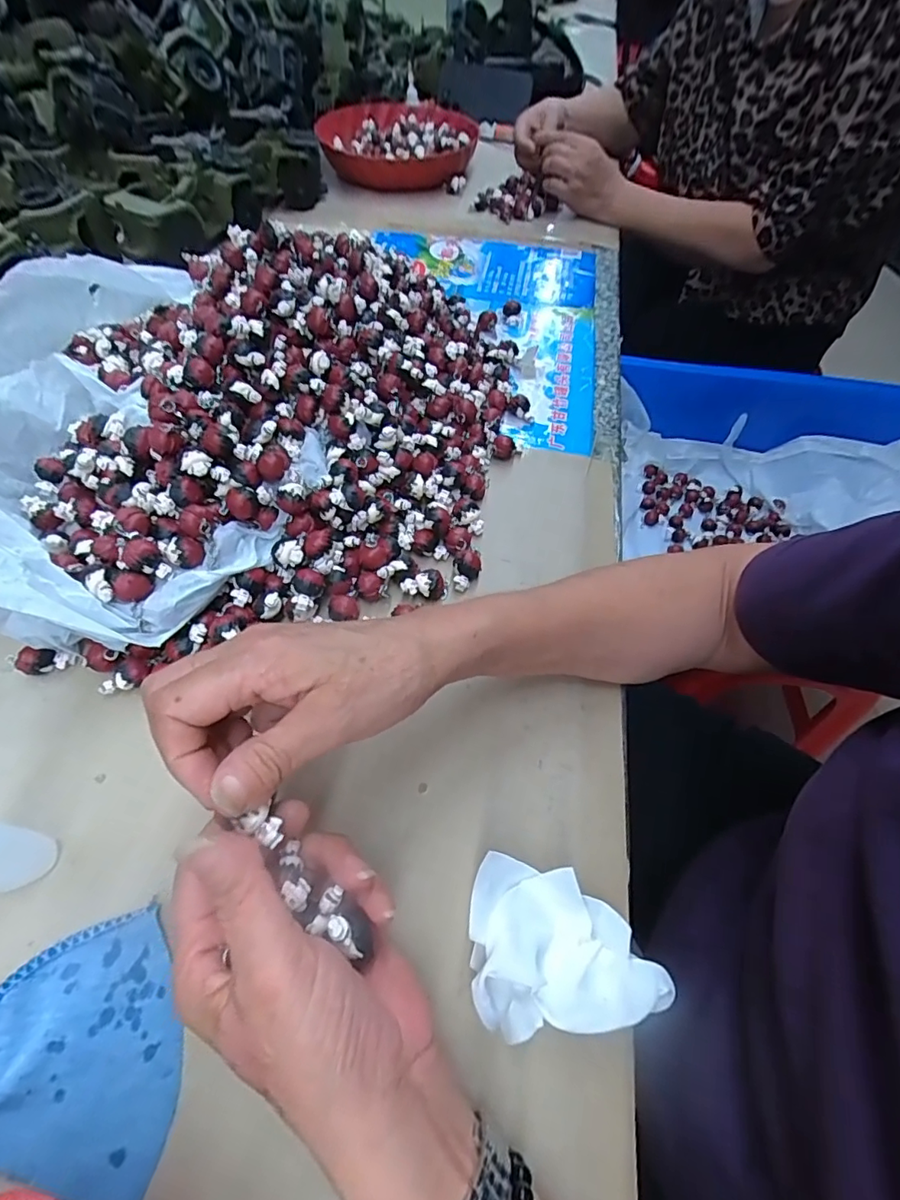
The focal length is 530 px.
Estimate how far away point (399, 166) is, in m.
0.79
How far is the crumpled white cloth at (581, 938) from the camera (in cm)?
24.1
